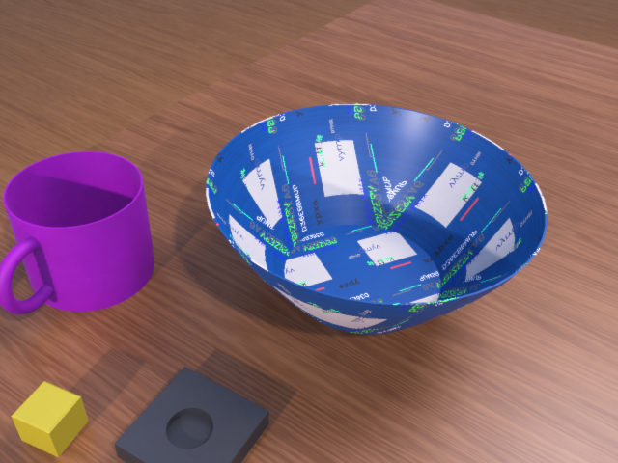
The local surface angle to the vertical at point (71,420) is 0 degrees.
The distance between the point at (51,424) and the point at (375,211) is 31.9cm.
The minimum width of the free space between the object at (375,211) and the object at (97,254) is 5.1cm.
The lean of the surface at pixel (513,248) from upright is 31 degrees.
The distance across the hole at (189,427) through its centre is 2.9cm.
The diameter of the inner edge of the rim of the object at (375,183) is 24.4cm.
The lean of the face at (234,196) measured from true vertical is 31 degrees.
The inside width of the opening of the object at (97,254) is 9.5cm.
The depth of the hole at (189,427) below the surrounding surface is 0.6cm.
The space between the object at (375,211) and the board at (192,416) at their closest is 7.0cm.
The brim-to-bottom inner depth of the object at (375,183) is 9.1cm.
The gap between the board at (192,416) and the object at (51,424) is 3.2cm.
